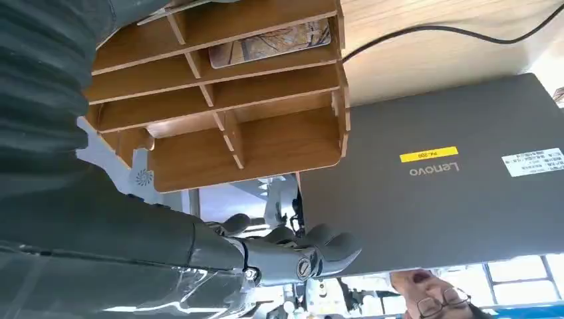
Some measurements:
What is the distance between the camera and pixel (x=269, y=154)? Reply in plain English.
From the viewpoint of this photo, pixel (x=269, y=154) is 289 mm away.
Seen from the camera, which is farther off, pixel (x=257, y=68) or pixel (x=531, y=244)? Reply in plain English.
Of pixel (x=257, y=68) and pixel (x=531, y=244), the camera is farther from pixel (x=531, y=244).
How far away does pixel (x=293, y=90) sit from the point where this was shot? Reply in plain English.
The depth of pixel (x=293, y=90) is 221 mm.
How far is pixel (x=426, y=36) from where the picture was taken? Reply in plain English.
The range from the camera to pixel (x=426, y=36) is 332 mm.
What is the direct line distance between pixel (x=257, y=68) and pixel (x=269, y=154)? Reply in plain English.
The segment joining pixel (x=257, y=68) and pixel (x=269, y=154) has a length of 103 mm.
Work out how far pixel (x=137, y=143) is from the camera's viewpoint. Reply in plain English.
Pixel (x=137, y=143) has a depth from the camera of 291 mm.
how far away is pixel (x=468, y=76) from the camera in this shot
Reply in plain English.
Measured from the camera, pixel (x=468, y=76) is 422 mm away.
Using depth, how far is pixel (x=293, y=90) from pixel (x=468, y=76)? Reply in plain English.
Taking depth into account, pixel (x=293, y=90) and pixel (x=468, y=76) are 342 mm apart.
